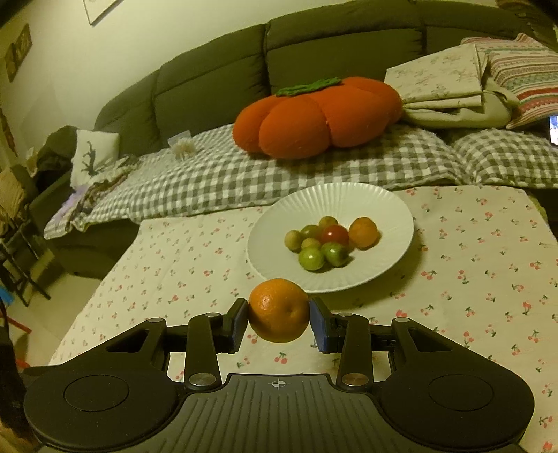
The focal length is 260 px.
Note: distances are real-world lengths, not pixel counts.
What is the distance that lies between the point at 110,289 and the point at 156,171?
49.8 centimetres

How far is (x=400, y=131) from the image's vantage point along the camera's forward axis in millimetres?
472

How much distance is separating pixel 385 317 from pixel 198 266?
0.29 meters

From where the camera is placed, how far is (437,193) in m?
0.34

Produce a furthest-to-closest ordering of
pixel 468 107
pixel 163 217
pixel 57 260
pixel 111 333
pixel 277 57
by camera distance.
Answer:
pixel 57 260
pixel 277 57
pixel 163 217
pixel 468 107
pixel 111 333

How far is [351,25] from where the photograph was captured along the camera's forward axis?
0.63 metres

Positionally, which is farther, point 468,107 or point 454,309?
point 468,107

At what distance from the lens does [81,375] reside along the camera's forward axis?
4.6cm

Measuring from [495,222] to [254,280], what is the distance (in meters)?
0.35

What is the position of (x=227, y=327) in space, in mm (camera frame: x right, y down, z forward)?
(-21, 34, 98)

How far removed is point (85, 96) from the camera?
118.5cm

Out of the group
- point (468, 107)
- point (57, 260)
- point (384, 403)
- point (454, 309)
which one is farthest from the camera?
point (57, 260)

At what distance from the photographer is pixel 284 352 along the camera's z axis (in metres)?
0.25

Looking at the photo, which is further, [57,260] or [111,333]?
[57,260]

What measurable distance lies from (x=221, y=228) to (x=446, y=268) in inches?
14.64

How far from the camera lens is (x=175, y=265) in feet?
1.38

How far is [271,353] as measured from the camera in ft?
0.82

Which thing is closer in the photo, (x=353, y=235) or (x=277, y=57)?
(x=353, y=235)

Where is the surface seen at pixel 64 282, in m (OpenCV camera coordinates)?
(-1.342, 0.261, 1.192)

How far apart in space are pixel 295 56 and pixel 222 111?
0.36 m

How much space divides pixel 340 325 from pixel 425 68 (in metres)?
0.70

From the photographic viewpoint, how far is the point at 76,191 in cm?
105.3

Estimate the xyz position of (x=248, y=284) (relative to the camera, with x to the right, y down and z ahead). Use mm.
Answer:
(-41, 56, 332)
